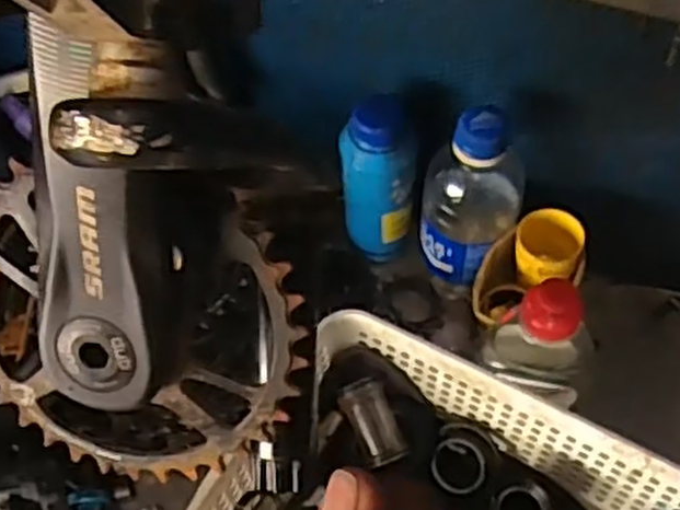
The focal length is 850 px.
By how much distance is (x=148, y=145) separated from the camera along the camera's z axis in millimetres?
159

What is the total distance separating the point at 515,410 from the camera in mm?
506

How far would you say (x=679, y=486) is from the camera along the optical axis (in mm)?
470

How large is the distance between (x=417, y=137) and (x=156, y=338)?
0.944ft

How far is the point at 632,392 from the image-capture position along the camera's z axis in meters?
0.653

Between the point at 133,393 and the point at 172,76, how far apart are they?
161mm

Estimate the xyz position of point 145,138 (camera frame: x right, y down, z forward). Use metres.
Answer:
(-0.036, -0.022, 0.159)

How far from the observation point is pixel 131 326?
289 mm

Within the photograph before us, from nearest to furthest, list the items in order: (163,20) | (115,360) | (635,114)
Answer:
(163,20) < (115,360) < (635,114)

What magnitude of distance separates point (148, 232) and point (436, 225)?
30.5 cm

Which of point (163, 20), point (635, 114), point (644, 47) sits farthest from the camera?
point (635, 114)

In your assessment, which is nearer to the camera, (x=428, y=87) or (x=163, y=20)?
(x=163, y=20)

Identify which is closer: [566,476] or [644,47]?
[644,47]

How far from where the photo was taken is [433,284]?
613 millimetres

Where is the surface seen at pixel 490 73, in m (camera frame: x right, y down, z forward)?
(0.088, -0.106, 0.502)

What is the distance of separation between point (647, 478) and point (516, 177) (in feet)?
0.628

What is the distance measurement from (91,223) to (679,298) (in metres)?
0.465

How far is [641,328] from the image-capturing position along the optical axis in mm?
615

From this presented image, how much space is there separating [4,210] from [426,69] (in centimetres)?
28.7

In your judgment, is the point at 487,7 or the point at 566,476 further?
the point at 566,476

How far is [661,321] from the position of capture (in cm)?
60.2

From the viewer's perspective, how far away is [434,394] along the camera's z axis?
53.6 cm

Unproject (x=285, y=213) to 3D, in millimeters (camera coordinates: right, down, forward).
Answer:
(-21, -16, 331)
